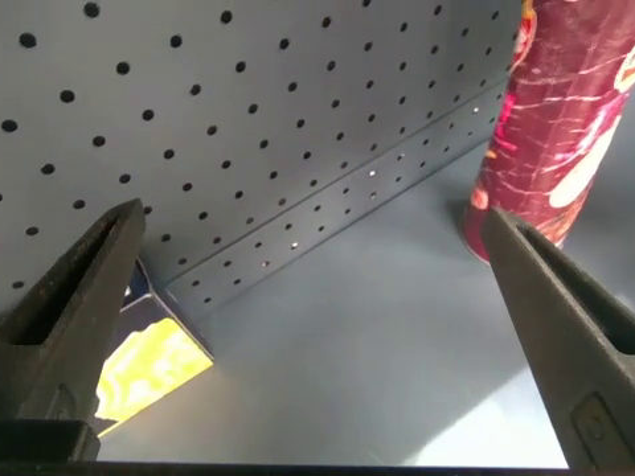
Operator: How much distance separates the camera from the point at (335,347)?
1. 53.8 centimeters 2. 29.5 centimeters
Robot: 2
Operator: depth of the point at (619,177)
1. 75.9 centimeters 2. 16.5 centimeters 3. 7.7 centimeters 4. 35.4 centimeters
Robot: 4
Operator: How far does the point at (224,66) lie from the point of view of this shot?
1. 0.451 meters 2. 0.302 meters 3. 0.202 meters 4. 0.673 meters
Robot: 3
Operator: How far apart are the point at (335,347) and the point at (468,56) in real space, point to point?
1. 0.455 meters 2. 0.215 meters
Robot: 2
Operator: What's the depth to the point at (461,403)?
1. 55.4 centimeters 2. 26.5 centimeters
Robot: 2
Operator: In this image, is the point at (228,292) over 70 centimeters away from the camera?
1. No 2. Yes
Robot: 1
